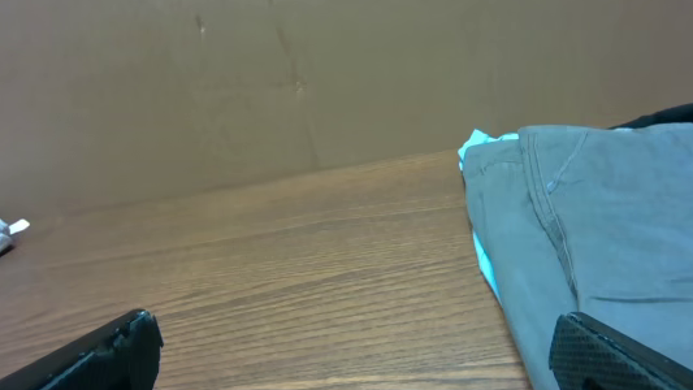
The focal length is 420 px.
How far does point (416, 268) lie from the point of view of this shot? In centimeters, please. Seen from the camera, point (416, 268) lies at a depth of 40 centimeters.
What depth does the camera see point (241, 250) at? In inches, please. The range from the camera to point (241, 250) is 19 inches.
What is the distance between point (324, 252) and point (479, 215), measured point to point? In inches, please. The distance separating point (324, 252) and point (479, 215) is roughly 6 inches.
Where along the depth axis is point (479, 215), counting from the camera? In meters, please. Point (479, 215) has a depth from the camera of 0.40 meters.
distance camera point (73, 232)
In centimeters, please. From the lens, point (73, 232) is about 64 centimeters away.
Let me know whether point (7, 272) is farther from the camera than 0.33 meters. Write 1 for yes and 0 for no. 1
